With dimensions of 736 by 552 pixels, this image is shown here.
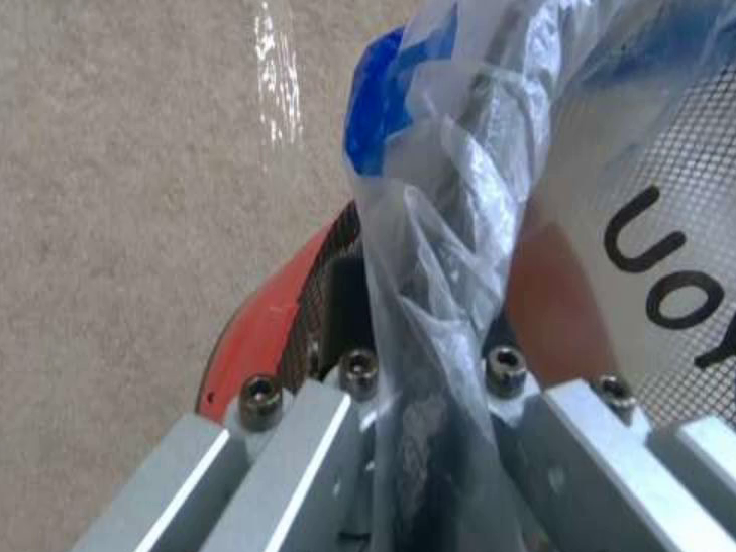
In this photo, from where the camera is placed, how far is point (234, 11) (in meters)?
0.481

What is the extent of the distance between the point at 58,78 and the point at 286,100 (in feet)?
0.648

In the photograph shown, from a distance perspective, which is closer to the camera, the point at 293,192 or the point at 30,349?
the point at 30,349

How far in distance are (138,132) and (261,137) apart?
4.26 inches

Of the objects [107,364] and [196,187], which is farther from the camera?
[196,187]

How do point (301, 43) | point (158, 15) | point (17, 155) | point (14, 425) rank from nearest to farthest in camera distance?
point (14, 425), point (17, 155), point (158, 15), point (301, 43)

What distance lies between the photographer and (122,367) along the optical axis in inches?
14.58

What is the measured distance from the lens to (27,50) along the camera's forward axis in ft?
1.280

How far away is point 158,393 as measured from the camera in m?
0.377

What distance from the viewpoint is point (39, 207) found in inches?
14.56

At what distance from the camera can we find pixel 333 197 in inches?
18.99

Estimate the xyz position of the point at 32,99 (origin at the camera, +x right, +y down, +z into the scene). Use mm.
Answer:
(-271, -107, 384)

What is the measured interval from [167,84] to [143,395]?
208 millimetres

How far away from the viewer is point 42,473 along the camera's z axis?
1.101 ft

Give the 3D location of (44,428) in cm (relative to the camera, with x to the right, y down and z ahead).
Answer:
(-22.7, 8.0, 34.1)

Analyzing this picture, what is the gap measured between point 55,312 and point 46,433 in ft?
0.215

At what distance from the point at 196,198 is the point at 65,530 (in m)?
0.210

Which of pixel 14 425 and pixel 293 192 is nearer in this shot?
pixel 14 425

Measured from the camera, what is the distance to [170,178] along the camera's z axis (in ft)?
1.369

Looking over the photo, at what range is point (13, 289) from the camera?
0.351 m

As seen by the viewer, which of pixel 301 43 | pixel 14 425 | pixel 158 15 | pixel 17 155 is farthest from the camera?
pixel 301 43

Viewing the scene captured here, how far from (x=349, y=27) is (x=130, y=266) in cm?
30.3

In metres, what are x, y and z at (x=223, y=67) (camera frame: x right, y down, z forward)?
(-0.138, -0.150, 0.462)
